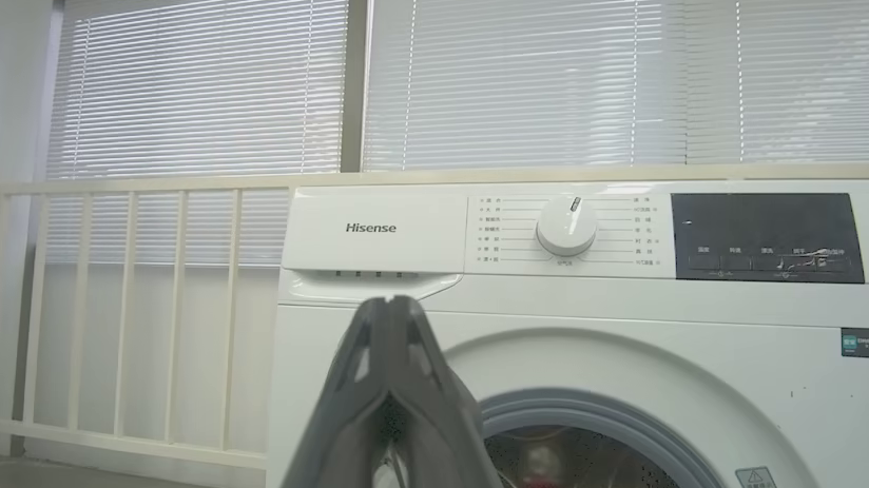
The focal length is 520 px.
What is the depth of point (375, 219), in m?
0.54
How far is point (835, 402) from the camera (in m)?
0.42
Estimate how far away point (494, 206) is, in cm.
51.4
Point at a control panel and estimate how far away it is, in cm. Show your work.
Pixel: (767, 238)
Edges: (674, 238), (857, 238)
Size in the image = 857 - 674 = 183 px
Real size ~ 15.1 cm
Depth = focal length * real size / size in the image = 520 * 15.1 / 183 = 42.9 cm
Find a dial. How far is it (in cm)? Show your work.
Pixel: (566, 225)
Edges: (565, 196), (565, 257)
Size in the image = 257 - 196 = 61 px
Real size ~ 5.8 cm
Depth = focal length * real size / size in the image = 520 * 5.8 / 61 = 49.4 cm
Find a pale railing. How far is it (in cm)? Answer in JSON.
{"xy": [124, 314], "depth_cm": 154.0}
